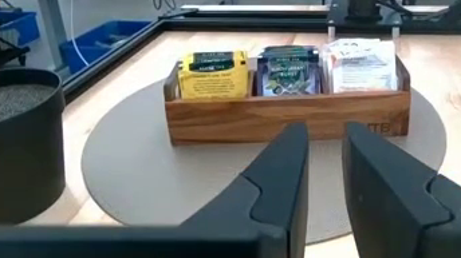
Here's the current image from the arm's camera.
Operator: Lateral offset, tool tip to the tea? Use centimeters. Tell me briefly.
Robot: Just about 8.3 centimeters to the left.
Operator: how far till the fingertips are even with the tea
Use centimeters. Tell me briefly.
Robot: Around 30.0 centimeters to go.
